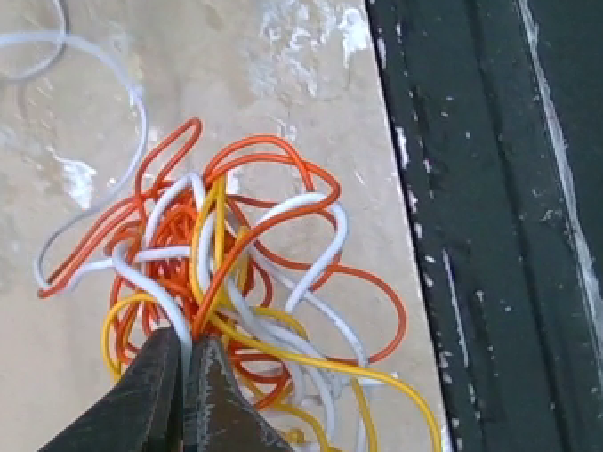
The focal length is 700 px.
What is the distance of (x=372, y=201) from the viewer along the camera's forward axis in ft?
0.994

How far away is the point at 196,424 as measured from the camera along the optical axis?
0.093m

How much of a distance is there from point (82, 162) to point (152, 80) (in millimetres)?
49

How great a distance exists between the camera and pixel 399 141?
30.4cm

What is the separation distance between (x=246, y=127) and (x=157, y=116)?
41 millimetres

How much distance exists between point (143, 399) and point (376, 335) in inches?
8.04

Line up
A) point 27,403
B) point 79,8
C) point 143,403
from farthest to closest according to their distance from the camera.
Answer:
point 79,8 → point 27,403 → point 143,403

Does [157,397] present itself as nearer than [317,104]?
Yes

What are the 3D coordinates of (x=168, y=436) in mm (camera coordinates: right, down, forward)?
(-17, 28, 89)

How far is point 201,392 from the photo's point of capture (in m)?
0.104

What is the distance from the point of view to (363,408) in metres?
0.285

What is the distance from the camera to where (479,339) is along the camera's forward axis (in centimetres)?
29.2

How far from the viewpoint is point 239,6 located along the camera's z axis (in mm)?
316

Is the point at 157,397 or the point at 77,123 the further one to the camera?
the point at 77,123

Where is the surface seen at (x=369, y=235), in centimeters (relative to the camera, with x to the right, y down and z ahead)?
(2.8, 0.4, 30.1)

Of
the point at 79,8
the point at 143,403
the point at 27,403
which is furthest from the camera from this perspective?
the point at 79,8

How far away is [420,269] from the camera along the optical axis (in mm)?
297

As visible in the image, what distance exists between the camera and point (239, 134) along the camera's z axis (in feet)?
1.011

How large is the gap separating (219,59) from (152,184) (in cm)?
6.5

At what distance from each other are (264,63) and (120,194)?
88 millimetres

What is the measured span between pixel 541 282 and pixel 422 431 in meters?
0.078

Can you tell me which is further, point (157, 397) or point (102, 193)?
point (102, 193)

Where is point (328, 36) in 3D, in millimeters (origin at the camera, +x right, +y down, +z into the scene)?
(11, -84, 313)
